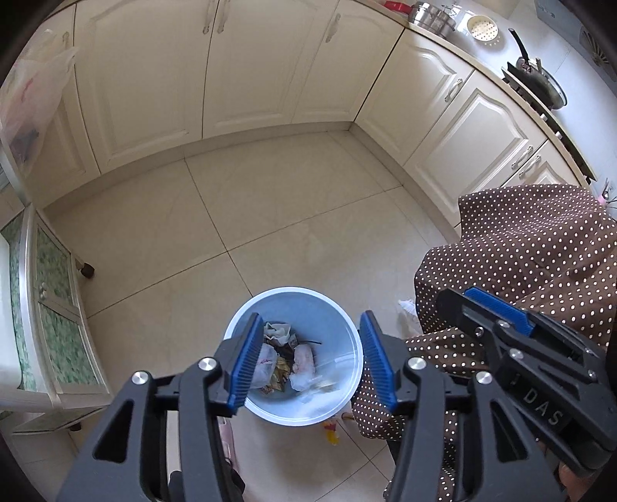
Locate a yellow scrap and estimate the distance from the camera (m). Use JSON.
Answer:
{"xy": [332, 431], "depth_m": 0.521}

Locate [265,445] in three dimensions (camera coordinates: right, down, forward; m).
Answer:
(-0.116, 0.474, 0.462)

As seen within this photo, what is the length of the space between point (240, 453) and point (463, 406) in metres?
0.62

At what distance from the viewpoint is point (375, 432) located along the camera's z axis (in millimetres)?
291

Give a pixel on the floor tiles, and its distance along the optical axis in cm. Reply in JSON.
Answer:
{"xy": [270, 201], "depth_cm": 83.3}

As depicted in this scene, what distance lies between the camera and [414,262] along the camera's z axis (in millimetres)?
924

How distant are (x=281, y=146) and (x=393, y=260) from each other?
2.302 feet

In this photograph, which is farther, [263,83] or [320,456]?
[263,83]

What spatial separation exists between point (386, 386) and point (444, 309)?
0.246ft

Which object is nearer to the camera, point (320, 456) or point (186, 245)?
point (320, 456)

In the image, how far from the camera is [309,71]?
2.449 feet

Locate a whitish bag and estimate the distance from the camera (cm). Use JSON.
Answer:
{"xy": [264, 363], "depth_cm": 48.7}

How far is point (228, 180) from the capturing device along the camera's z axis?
821 mm

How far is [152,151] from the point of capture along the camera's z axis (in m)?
0.67

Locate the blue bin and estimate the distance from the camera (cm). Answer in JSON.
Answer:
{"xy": [339, 354], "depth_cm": 45.7}

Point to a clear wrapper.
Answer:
(314, 386)

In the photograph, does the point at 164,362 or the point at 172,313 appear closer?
the point at 164,362

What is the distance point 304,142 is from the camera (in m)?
1.07

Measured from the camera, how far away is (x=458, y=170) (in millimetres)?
866

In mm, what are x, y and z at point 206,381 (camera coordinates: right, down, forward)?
(-35, 42, 68)

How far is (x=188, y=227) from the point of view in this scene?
684 mm

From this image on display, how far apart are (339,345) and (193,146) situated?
86.9 cm
